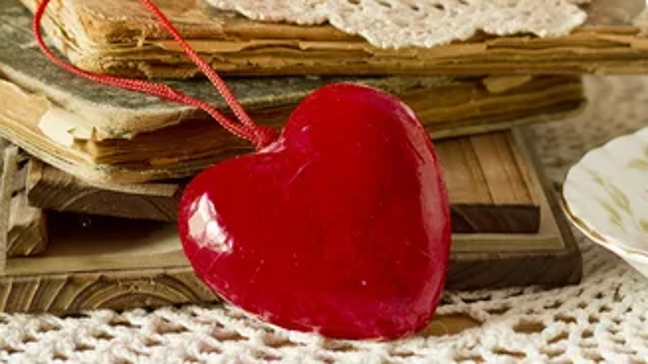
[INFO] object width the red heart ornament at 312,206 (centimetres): 6.3
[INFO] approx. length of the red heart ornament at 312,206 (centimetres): 12.1
